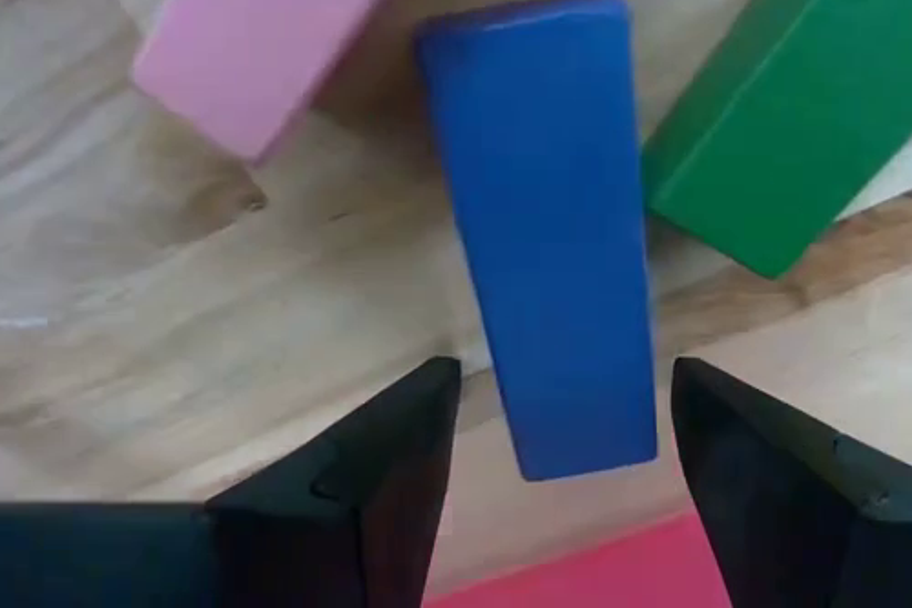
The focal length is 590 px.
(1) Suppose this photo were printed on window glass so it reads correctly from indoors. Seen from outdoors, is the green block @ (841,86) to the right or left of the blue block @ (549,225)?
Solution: Left.
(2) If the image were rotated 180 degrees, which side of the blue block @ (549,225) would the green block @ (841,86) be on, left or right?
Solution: Left.
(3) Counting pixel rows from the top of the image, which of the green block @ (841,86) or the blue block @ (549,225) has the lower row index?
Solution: The green block.
